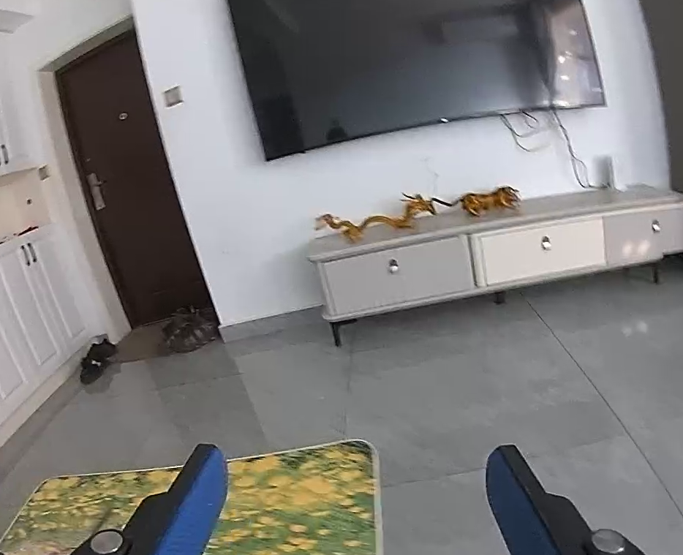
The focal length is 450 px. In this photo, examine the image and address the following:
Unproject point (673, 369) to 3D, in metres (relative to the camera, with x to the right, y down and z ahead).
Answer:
(1.069, 0.261, 1.142)

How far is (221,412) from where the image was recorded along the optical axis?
1.621m

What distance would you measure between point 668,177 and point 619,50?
700 mm

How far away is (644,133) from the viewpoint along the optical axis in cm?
179.4

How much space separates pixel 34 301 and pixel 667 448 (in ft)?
9.955

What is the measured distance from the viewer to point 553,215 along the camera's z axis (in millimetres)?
1687

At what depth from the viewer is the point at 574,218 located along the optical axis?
166.9cm

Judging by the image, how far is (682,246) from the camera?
1.648m

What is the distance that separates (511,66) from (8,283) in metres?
2.798

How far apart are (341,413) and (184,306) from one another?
5.952 feet

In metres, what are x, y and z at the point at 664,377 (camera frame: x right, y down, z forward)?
(1.019, 0.283, 1.128)

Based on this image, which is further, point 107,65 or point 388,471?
point 107,65

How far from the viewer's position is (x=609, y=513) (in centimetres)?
76.1

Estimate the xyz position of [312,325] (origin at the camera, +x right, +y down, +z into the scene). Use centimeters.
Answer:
(-14.1, 23.4, 218.3)

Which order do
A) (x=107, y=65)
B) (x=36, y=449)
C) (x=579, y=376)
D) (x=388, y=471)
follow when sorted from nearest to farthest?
(x=388, y=471) < (x=579, y=376) < (x=36, y=449) < (x=107, y=65)

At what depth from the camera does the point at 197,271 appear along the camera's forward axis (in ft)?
9.190

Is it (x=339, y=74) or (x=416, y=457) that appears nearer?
(x=416, y=457)

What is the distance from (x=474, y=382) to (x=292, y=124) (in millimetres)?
1290

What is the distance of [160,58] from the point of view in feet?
6.177

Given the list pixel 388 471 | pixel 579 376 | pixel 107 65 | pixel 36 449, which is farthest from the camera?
pixel 107 65

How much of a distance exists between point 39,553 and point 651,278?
2.355 m

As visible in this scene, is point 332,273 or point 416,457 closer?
point 416,457

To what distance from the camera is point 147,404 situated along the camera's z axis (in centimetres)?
183.9
